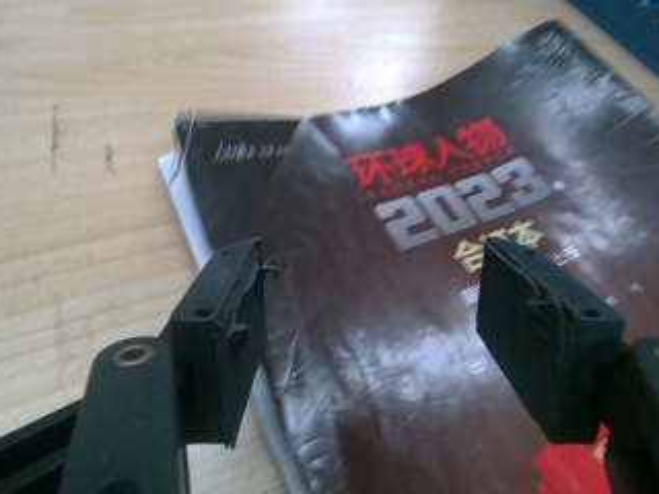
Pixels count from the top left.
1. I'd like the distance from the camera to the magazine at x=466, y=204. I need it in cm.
About 18.9 cm from the camera.
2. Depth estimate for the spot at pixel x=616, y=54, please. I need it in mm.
Somewhere near 289 mm.
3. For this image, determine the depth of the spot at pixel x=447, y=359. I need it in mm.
The camera is 148 mm from the spot at pixel x=447, y=359.
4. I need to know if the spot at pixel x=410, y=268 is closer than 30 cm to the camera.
Yes.
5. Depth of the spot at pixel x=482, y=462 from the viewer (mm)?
Its depth is about 131 mm.
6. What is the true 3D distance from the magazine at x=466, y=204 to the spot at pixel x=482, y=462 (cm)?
Approximately 10.0 cm.
